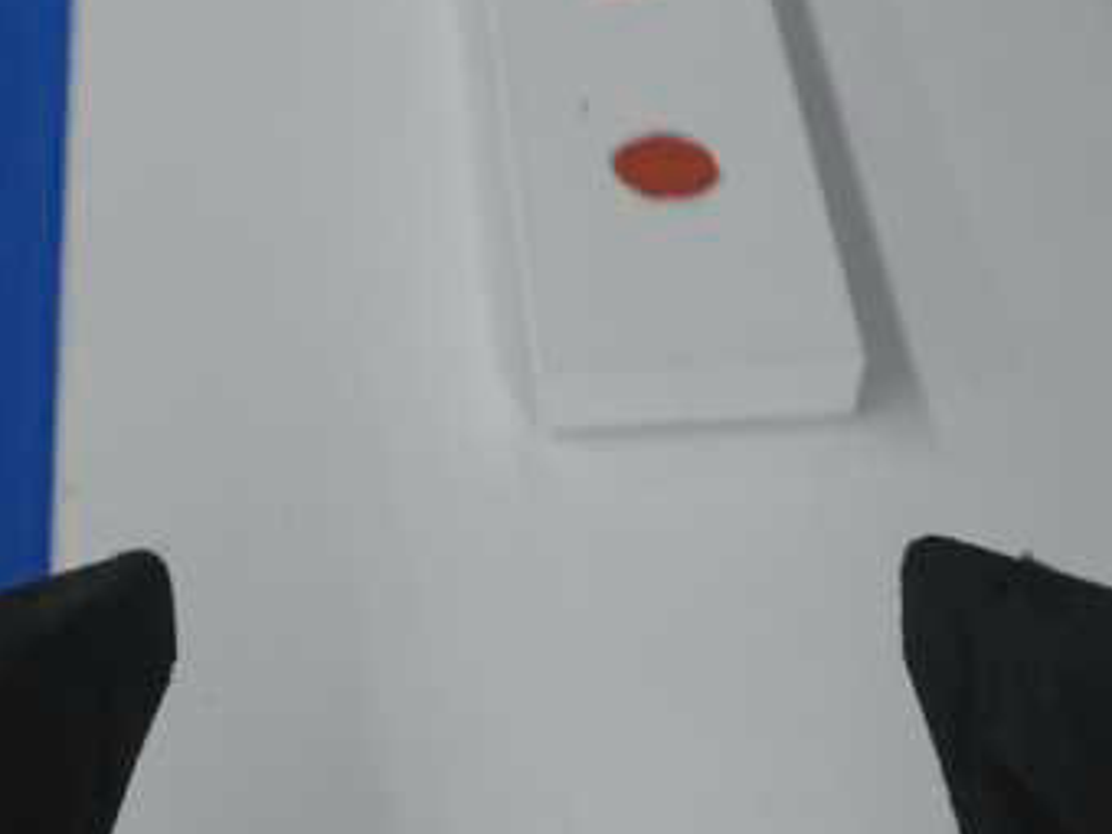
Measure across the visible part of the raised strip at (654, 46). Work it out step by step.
Real span ≈ 5.6 cm
Edges: (500, 66), (782, 30)
Span in the image = √((782 - 500)² + (66 - 30)²) = 284 px
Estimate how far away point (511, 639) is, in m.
0.342
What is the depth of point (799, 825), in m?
0.322
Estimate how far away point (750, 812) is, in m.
0.323
